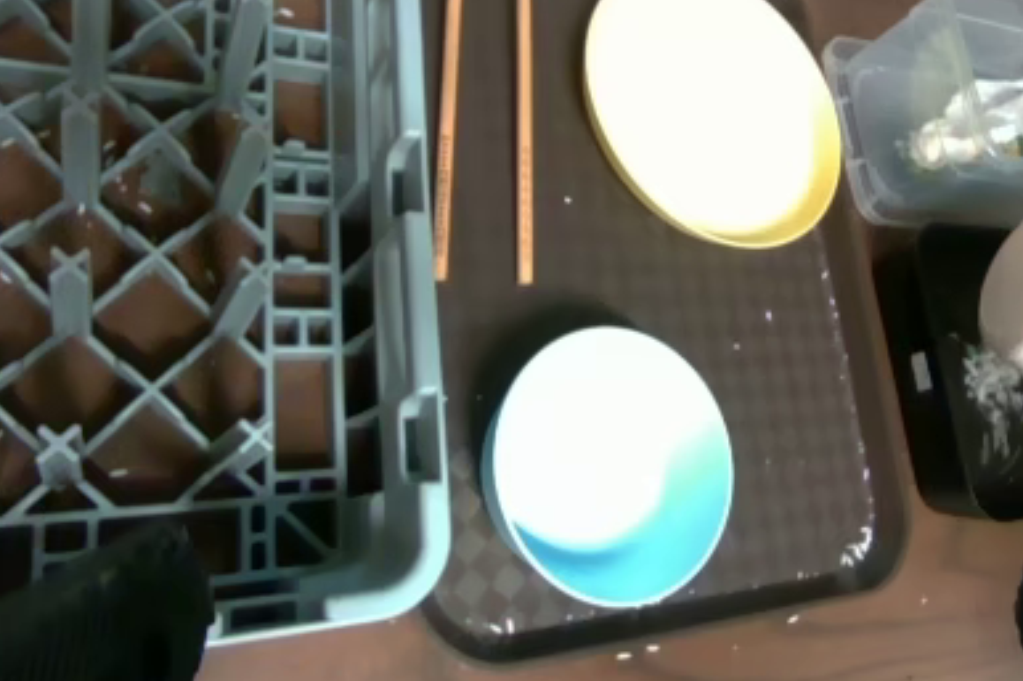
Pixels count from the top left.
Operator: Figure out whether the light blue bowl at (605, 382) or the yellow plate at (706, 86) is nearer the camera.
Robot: The light blue bowl sits closer.
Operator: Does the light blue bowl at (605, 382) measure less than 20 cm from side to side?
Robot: Yes
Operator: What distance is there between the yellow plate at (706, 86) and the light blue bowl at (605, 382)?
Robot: Somewhere around 211 mm.
